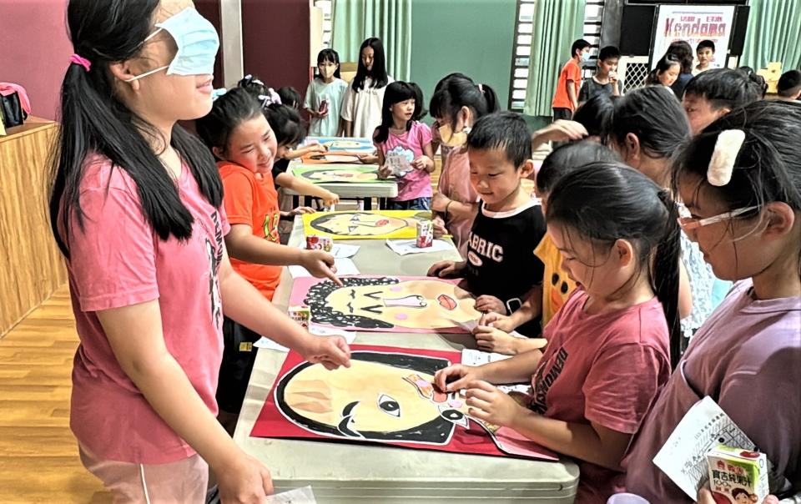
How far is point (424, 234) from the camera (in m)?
2.279
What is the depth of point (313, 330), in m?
1.522
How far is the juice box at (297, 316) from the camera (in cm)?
151.8
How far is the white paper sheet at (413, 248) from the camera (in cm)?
231.2
